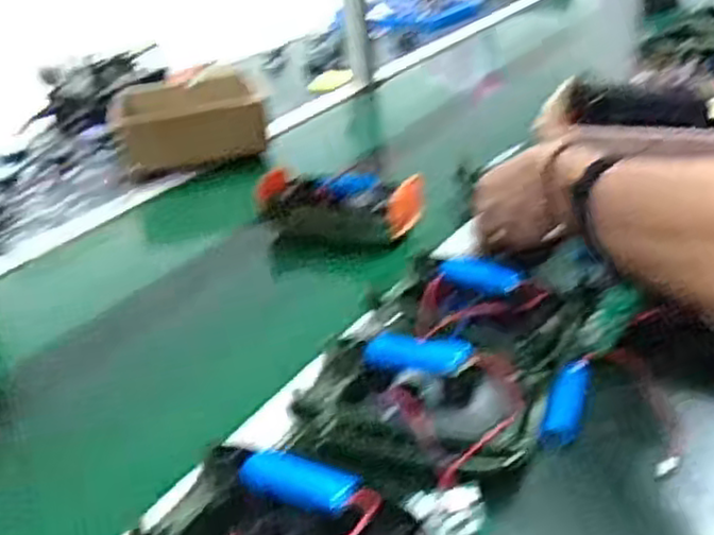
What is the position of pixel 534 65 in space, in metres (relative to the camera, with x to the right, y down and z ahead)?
(0.528, -0.601, 2.243)

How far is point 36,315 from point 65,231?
0.344 ft

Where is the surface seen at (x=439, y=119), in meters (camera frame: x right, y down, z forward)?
(0.147, -0.264, 1.347)

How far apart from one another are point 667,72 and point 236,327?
0.768 metres

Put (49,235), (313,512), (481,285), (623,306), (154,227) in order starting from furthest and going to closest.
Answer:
(154,227) > (49,235) > (481,285) > (623,306) > (313,512)

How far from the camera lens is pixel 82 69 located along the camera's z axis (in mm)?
1171

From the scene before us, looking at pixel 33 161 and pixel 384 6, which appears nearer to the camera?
pixel 33 161

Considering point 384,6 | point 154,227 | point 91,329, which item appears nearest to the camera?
point 91,329

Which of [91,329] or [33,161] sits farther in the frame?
[33,161]

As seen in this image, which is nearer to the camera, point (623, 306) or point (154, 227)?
point (623, 306)

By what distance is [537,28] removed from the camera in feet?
7.273

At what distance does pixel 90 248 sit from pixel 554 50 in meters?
1.698

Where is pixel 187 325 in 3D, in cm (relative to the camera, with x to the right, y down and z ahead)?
(-18.2, 6.2, 81.3)

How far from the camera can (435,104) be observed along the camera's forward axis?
1353 mm

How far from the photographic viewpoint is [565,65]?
2.230 meters

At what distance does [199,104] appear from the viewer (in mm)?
1139

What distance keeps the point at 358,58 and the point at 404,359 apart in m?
0.870

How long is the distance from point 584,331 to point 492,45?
1.724m

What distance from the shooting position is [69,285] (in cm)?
91.2

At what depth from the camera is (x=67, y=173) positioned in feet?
3.390

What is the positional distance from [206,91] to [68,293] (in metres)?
0.401

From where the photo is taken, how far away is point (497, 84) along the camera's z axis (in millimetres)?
2152

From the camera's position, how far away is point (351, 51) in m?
1.287
